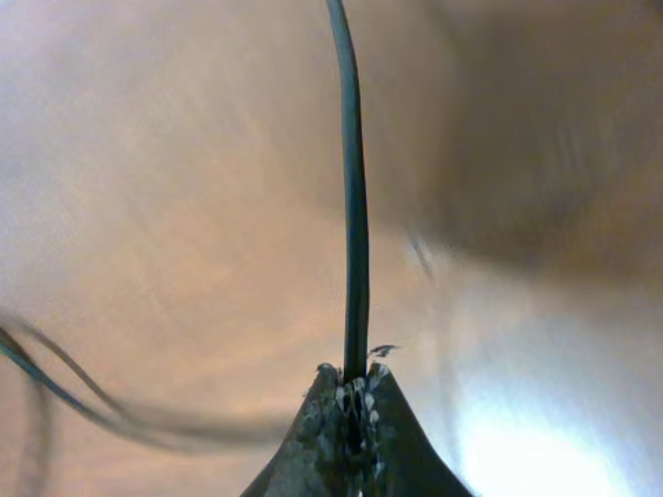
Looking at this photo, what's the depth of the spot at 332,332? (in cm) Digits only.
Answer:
19.0
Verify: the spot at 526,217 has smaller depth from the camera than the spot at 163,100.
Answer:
yes
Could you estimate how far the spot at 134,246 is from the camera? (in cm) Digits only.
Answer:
24.2
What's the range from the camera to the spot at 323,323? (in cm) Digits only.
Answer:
19.2
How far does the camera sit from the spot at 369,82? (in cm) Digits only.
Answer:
18.4
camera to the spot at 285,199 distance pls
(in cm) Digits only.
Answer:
20.1
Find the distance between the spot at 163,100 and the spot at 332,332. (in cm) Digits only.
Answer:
15.0
